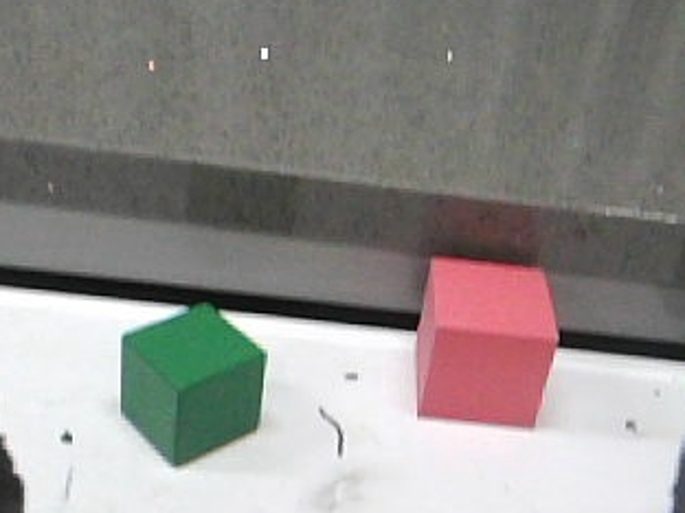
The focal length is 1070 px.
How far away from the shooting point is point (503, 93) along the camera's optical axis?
0.667 metres

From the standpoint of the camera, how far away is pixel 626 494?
1.695 feet

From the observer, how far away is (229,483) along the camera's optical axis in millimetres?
493

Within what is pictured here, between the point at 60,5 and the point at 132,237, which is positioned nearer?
the point at 132,237

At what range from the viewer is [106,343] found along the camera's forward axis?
0.564 meters

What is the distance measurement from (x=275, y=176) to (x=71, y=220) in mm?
114

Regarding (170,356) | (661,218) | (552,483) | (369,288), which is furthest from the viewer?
(369,288)

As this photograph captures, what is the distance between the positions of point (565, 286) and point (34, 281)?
11.50 inches

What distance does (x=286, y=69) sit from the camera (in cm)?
65.8

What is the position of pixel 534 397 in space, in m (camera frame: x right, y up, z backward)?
(0.095, -0.070, -0.533)

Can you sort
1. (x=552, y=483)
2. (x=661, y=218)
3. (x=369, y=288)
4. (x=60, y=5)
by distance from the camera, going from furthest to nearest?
(x=60, y=5)
(x=369, y=288)
(x=661, y=218)
(x=552, y=483)

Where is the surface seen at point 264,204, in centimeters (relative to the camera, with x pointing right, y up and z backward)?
(-4.1, 2.7, -56.1)

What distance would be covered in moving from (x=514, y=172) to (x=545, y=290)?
7.0cm

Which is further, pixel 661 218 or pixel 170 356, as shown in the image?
pixel 661 218

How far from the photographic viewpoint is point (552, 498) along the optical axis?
50.9cm

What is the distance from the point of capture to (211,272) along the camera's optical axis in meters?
0.590

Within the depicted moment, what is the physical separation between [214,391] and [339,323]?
13.8 centimetres

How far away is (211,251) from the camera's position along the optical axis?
0.582 meters

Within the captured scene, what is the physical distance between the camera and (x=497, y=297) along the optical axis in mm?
536

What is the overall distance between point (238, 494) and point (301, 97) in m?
0.243

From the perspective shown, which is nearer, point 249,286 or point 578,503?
point 578,503

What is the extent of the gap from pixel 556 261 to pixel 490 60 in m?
0.193

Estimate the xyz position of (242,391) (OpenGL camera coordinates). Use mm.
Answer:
(-46, -62, -498)
